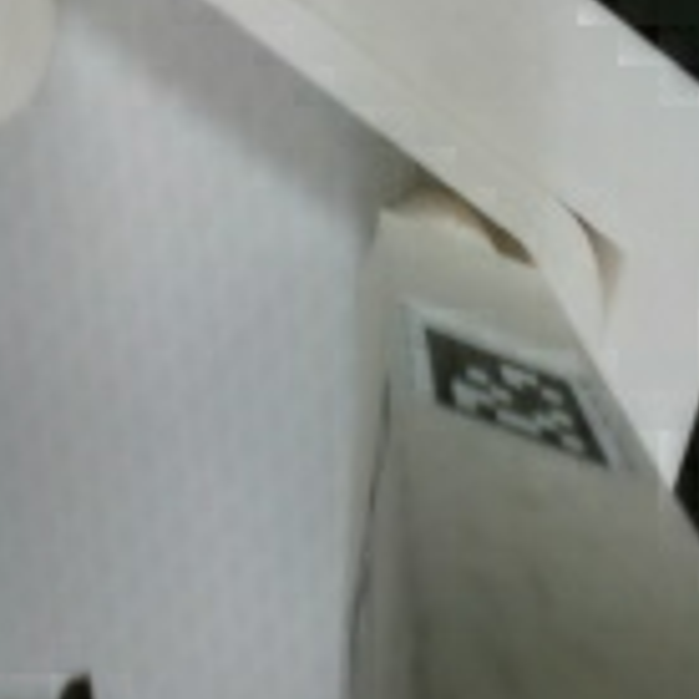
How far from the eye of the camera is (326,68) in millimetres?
145

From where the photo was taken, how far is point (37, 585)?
187 millimetres

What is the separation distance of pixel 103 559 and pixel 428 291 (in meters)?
0.102

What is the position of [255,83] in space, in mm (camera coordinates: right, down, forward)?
(-20, -32, 170)

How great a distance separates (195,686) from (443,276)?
0.320 ft

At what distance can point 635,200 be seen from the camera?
0.481 ft

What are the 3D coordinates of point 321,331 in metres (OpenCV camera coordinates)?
(-0.006, -0.002, 0.178)

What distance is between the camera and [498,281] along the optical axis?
0.438 ft

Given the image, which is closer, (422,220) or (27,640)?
(422,220)

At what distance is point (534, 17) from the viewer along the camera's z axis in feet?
0.467

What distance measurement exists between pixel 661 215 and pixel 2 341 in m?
0.138

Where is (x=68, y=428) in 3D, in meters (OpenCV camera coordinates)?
(-0.062, 0.010, 0.181)

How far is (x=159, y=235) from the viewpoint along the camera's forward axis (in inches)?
6.88

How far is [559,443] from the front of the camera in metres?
0.089

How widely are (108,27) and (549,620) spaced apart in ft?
0.443

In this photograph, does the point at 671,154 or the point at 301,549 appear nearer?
the point at 671,154

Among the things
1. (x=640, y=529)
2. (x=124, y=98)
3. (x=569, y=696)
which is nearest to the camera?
(x=569, y=696)

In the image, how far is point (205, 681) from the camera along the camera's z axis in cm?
19.0

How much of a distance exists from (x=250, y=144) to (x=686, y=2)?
9.5 centimetres

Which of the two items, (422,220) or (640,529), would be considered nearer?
(640,529)

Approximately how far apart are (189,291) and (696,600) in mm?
126

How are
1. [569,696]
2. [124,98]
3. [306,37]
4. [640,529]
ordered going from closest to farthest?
[569,696]
[640,529]
[306,37]
[124,98]

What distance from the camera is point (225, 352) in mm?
178
